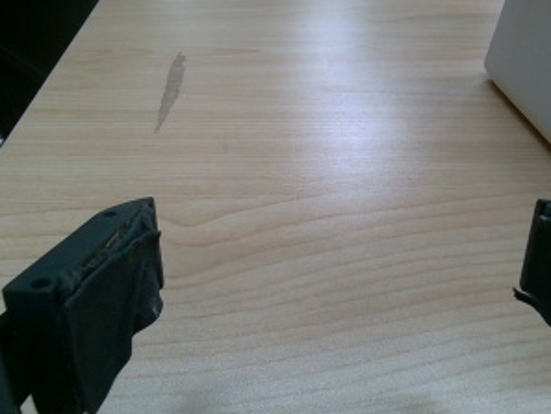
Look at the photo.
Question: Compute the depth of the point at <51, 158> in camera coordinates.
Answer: It's 19.6 cm away.

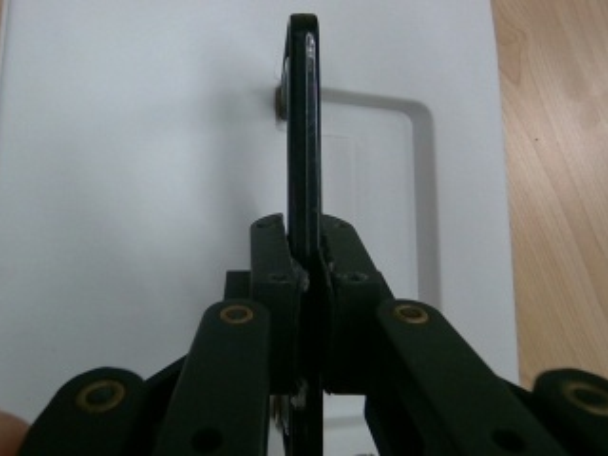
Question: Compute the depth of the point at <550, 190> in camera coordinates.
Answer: It's 21.3 cm away.

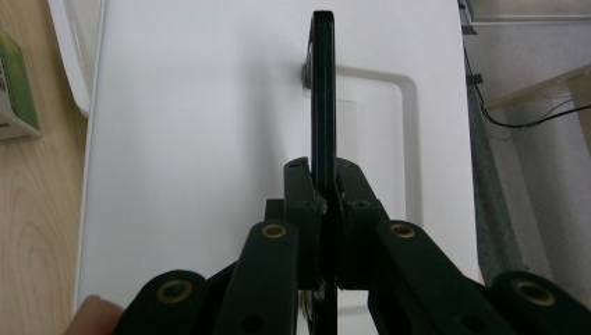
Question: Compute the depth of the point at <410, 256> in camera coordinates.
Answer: It's 6.2 cm away.

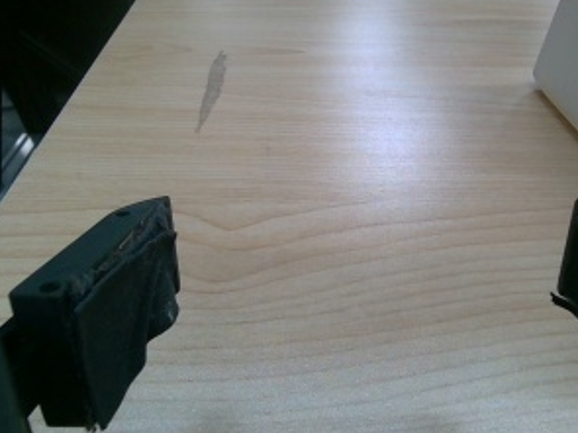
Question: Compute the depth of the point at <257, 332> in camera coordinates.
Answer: It's 13.9 cm away.

